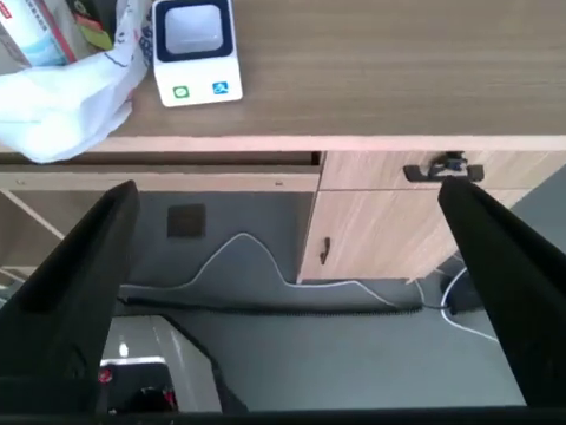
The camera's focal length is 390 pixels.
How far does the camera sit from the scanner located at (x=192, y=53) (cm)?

About 42.4 cm

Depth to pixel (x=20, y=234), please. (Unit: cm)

About 98.9 cm

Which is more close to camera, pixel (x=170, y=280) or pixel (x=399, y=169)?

Pixel (x=399, y=169)

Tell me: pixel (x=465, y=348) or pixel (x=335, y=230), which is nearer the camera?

Pixel (x=335, y=230)

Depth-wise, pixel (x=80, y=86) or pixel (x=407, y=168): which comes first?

Pixel (x=80, y=86)

